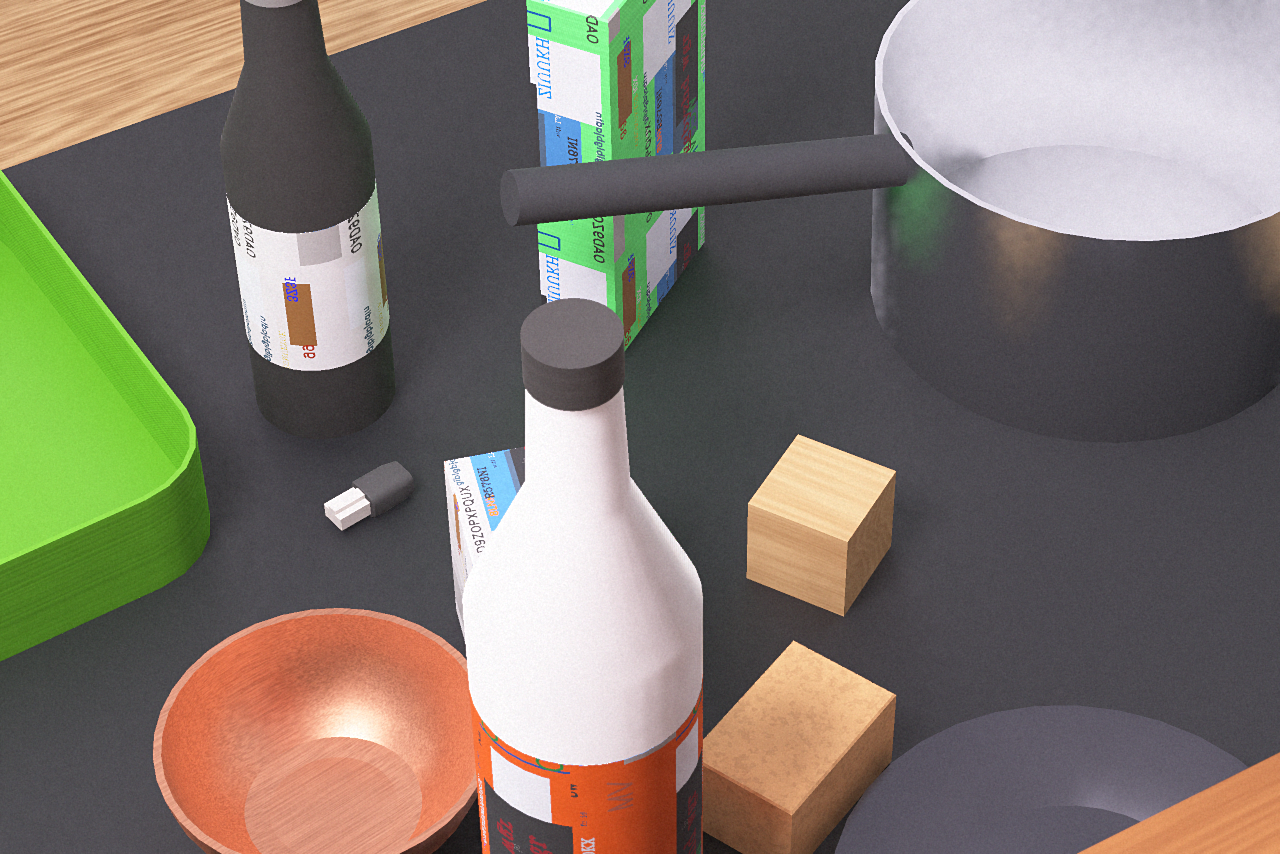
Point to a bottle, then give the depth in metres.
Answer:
[584,625], 0.906 metres

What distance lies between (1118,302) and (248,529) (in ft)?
1.196

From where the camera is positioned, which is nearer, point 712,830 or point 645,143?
point 712,830

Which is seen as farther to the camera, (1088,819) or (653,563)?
(1088,819)

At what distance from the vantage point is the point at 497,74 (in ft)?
4.691

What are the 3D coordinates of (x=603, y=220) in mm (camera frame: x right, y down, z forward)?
(-15, -85, 1231)

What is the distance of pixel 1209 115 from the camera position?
1344 mm

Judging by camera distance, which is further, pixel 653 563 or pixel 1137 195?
pixel 1137 195

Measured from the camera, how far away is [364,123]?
46.32 inches

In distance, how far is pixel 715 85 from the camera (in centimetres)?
142.2

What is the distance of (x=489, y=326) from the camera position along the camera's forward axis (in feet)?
4.278

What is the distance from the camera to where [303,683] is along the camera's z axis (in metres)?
1.134

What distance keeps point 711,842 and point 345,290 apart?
0.897ft

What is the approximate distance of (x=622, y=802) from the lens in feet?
3.134

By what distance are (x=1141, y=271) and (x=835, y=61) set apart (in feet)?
0.984

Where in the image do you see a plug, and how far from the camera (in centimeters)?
(371, 495), 121.5 centimeters

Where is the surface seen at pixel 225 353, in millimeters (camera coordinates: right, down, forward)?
(-180, -32, 1294)

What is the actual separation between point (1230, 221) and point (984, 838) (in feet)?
1.218

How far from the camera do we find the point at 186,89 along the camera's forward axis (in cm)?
249.7
